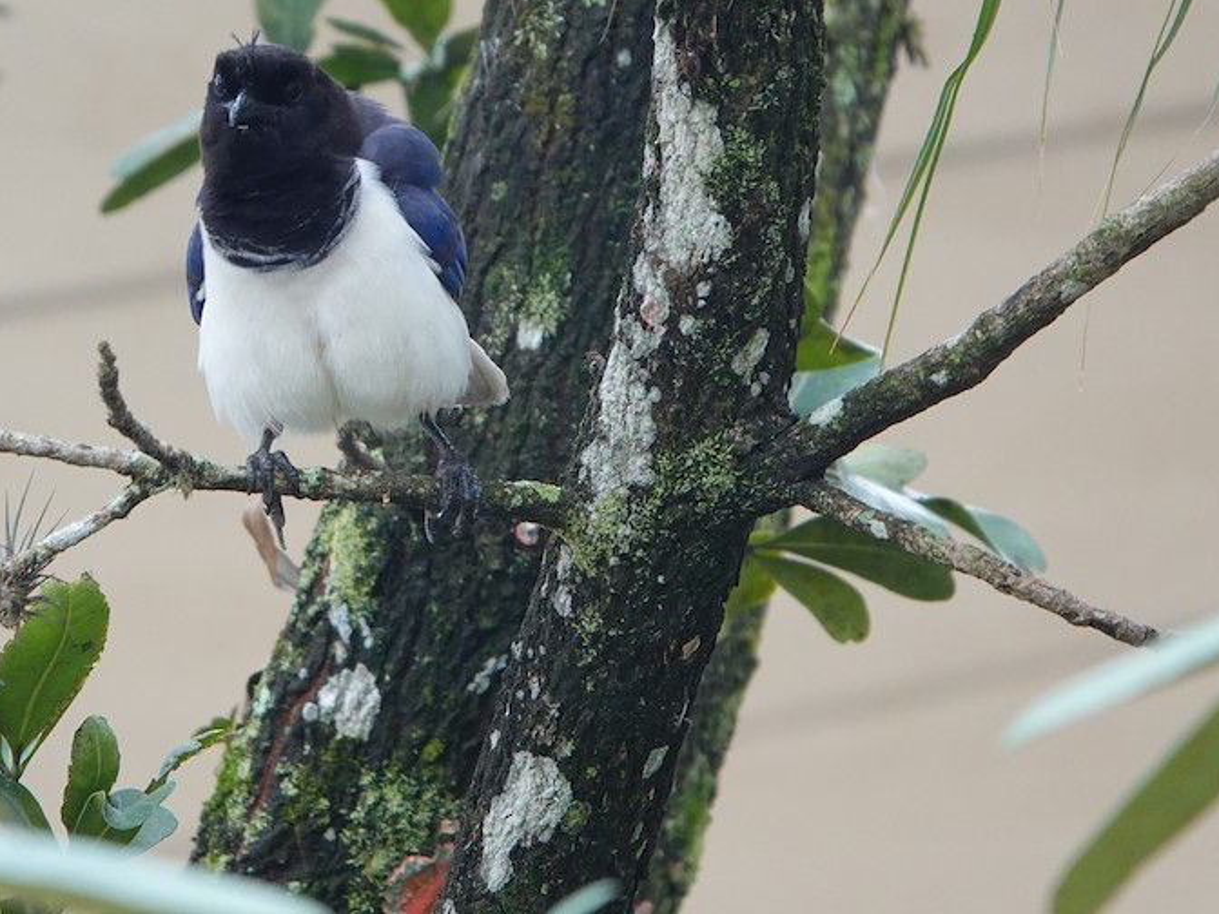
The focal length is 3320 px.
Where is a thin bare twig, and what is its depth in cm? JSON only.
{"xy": [218, 477], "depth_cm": 112.6}
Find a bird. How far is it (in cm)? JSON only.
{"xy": [323, 269], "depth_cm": 137.7}
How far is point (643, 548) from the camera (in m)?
1.094
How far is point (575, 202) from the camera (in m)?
1.311
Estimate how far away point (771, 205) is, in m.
1.084
